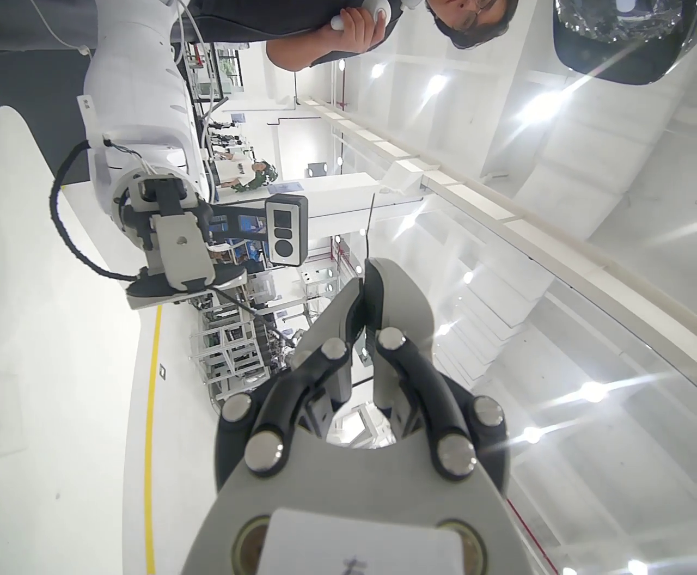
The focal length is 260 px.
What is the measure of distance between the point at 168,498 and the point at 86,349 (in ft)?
7.08

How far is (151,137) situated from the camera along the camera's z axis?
0.26 m

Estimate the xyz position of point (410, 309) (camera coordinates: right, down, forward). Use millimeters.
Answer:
(21, 13, 102)

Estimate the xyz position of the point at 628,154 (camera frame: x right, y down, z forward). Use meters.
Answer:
(1.852, -0.833, 1.678)

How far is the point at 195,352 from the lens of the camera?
3.37 meters

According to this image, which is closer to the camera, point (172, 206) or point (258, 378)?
point (172, 206)

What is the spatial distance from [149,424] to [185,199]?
2492 mm

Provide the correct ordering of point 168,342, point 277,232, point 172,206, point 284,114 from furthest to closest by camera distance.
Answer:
point 284,114
point 168,342
point 277,232
point 172,206

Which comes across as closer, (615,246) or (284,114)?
(615,246)

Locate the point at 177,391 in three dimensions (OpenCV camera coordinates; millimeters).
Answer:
(-1812, 1155, 2492)

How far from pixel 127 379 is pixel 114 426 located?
13.1cm

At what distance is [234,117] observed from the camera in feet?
16.61

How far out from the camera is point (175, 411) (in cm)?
232.7

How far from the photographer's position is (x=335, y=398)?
8.7cm

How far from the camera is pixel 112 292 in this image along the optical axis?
2.062 ft

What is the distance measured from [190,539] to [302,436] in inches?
119.69

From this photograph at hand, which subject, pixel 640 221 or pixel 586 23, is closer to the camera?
pixel 586 23

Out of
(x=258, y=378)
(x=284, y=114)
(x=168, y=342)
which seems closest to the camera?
(x=168, y=342)

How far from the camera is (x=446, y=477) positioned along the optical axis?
53 mm

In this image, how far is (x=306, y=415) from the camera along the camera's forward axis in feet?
0.24

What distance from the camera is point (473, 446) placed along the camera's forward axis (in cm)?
6.3

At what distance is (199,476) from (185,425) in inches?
20.62

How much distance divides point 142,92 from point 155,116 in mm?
30
